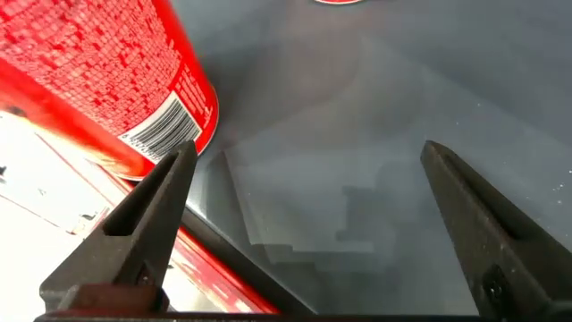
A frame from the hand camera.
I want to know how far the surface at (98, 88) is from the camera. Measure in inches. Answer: about 3.2 in
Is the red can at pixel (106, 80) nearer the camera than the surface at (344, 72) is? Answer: yep
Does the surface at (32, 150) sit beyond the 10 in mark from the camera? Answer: nope
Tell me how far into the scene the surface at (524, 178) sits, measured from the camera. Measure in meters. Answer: about 0.136 m
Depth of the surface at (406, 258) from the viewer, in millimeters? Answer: about 123 mm
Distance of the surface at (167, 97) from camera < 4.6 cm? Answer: nope
